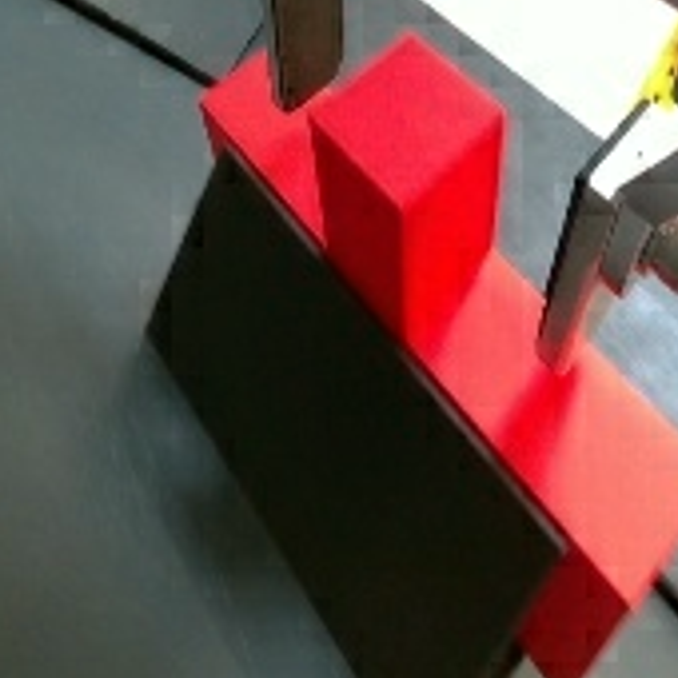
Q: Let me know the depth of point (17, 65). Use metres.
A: 0.279
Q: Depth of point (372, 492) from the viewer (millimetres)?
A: 142
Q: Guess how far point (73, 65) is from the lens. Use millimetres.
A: 331
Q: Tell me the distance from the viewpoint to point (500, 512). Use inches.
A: 4.9
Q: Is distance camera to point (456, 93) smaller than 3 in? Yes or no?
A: No
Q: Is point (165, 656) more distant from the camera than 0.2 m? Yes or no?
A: No
